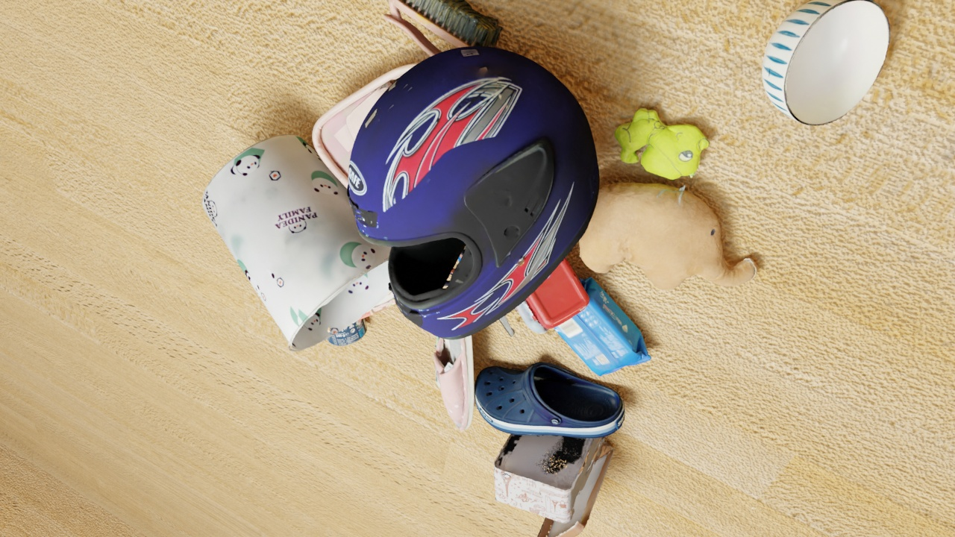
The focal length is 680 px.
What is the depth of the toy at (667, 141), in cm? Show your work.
Edges: (616, 127), (700, 160)
Actual span ≈ 10.5 cm
Span in the image = √((700 - 616)² + (160 - 127)²) = 90 px
Depth = focal length × actual span / span in the image = 680 × 10.5 / 90 = 79.3 cm
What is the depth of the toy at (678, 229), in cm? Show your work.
Edges: (587, 225), (756, 268)
Actual span ≈ 21.4 cm
Span in the image = √((756 - 587)² + (268 - 225)²) = 174 px
Depth = focal length × actual span / span in the image = 680 × 21.4 / 174 = 83.6 cm
